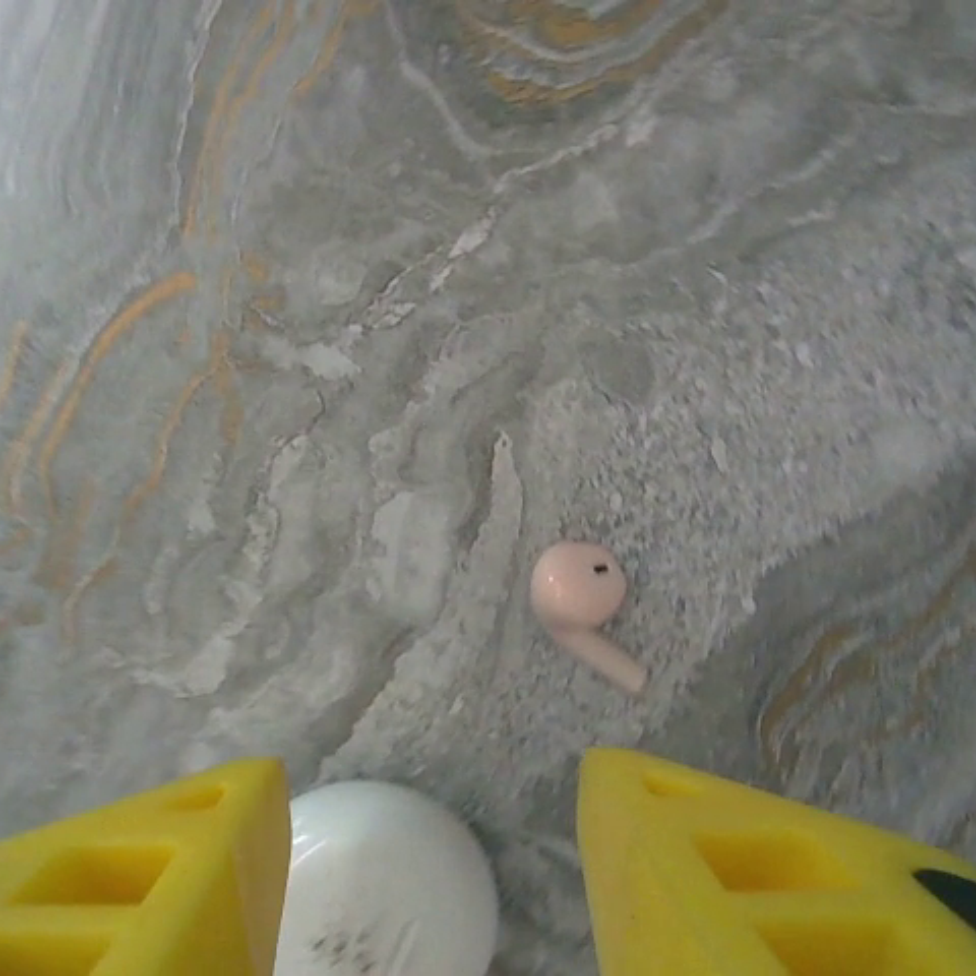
Query: down or up in the image to bring the gripper closer to the white disc at (389, 883)?
Result: down
Query: What horizontal direction, left or right, takes the white disc at (389, 883) to the tiny pale earbud at (578, 584) in this picture?
Result: right
Query: With the tiny pale earbud at (578, 584) as the fixed target, is the white disc at (389, 883) moved down or up in the image?
Result: up
